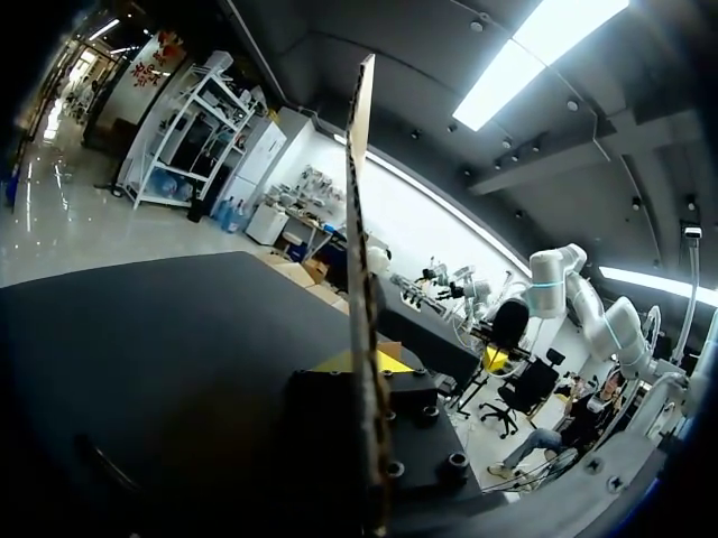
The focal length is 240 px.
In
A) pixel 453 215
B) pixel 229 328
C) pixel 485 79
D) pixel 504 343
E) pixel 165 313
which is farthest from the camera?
pixel 453 215

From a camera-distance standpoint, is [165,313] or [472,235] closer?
[165,313]

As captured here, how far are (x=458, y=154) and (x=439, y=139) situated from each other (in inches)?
18.29

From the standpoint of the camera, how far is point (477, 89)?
1310mm

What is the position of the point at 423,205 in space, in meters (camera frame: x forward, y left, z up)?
(4.958, -1.361, 1.248)

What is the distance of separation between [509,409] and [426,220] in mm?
4008

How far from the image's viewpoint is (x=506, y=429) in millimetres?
1838

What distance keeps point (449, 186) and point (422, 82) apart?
230.4 centimetres

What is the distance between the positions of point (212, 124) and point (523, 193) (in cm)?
523.2

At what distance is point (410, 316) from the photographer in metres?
1.299

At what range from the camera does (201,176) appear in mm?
2618

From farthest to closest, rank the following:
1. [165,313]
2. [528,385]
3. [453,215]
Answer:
[453,215] > [528,385] > [165,313]

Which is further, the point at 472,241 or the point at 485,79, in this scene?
the point at 472,241

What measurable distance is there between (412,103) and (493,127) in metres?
1.413

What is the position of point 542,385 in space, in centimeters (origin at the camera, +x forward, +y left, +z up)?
(204.8, -230.4, -155.8)

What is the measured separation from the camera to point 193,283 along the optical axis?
362 mm

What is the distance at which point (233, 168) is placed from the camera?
3248mm

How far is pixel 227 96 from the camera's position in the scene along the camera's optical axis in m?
2.115

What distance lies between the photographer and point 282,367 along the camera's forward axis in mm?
326

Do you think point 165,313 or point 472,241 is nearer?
point 165,313

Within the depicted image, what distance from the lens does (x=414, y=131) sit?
410.7 cm

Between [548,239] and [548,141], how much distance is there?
10.969 feet

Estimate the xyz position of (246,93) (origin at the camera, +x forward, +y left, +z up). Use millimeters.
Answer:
(2410, 1613, 2380)
